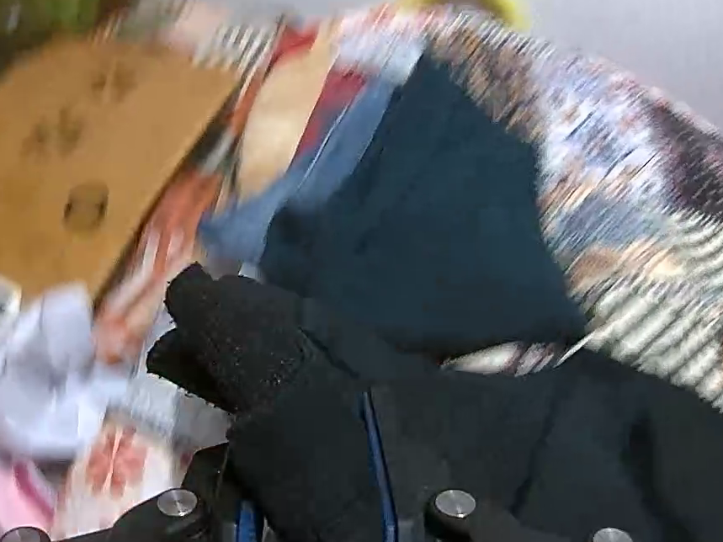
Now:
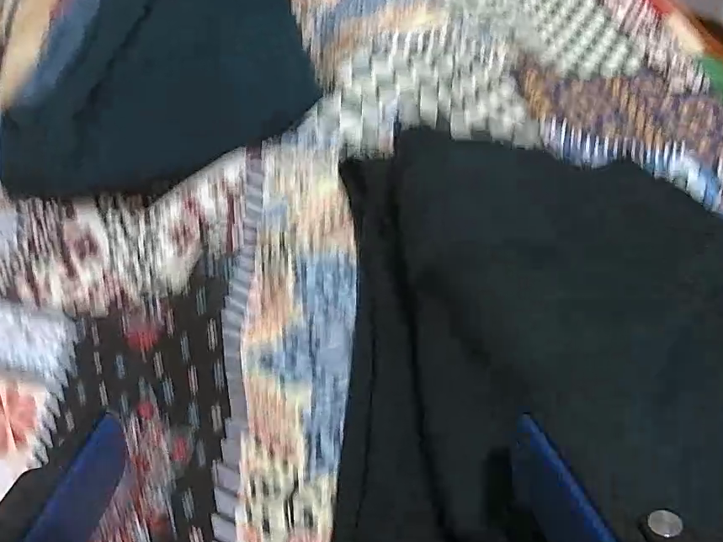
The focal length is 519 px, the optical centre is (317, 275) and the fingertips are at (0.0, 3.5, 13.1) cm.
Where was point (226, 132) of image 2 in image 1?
[495, 324]
